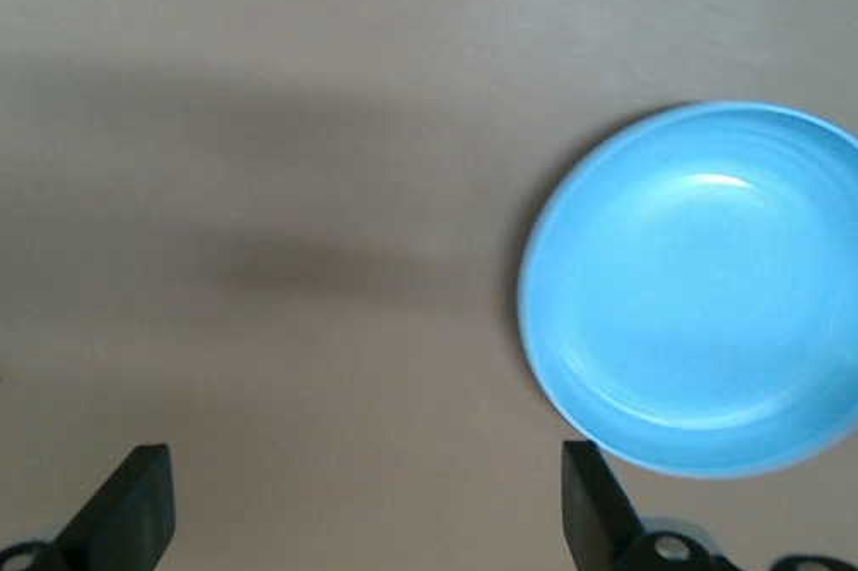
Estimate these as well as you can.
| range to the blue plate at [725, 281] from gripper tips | 254 millimetres |
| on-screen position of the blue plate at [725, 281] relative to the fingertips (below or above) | above |
